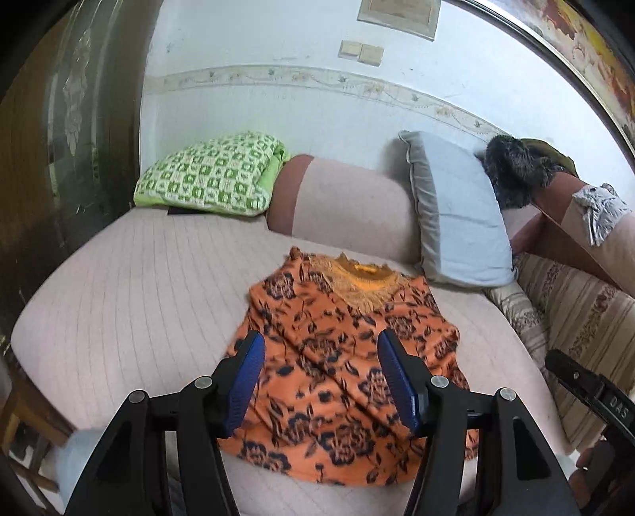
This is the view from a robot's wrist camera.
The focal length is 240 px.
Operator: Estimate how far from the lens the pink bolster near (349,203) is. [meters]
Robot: 0.777 meters
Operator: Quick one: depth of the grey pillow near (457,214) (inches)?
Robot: 25.9 inches
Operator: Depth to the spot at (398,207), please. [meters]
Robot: 0.769 meters
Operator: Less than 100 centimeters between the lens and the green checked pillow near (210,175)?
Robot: yes
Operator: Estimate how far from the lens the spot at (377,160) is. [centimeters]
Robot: 94.4 centimeters
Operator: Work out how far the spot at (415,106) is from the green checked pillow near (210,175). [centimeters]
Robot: 83.8 centimeters
